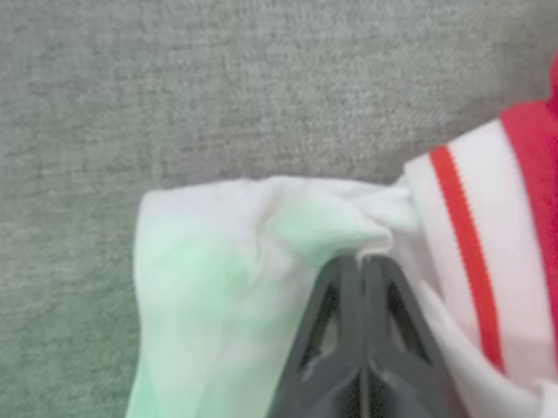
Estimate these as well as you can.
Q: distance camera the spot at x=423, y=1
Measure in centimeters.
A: 10.9 cm.
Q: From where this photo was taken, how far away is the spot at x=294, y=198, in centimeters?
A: 10.2 cm.
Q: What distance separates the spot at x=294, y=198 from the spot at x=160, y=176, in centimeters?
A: 2.4 cm.
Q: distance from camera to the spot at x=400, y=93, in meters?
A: 0.106 m.
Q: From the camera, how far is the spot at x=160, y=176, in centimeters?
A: 10.7 cm.
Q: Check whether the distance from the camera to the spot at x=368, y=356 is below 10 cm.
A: Yes.
